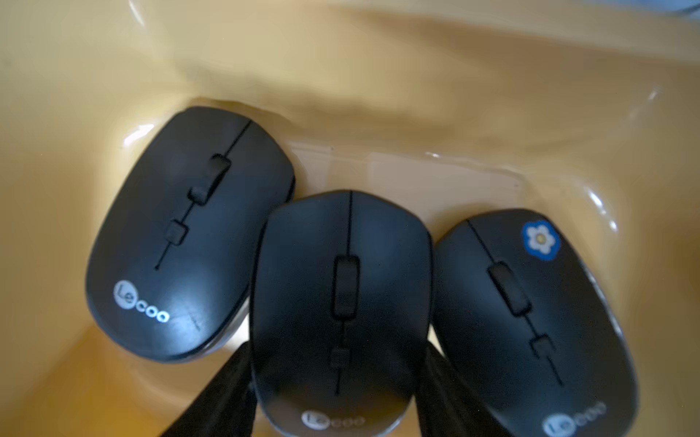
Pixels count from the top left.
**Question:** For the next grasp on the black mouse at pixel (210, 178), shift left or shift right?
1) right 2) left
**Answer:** 2

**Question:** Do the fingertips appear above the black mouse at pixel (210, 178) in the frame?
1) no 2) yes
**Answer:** 1

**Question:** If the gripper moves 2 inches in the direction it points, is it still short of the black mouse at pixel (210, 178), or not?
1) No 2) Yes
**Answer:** 1

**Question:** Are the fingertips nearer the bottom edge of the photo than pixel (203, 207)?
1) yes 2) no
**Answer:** 1

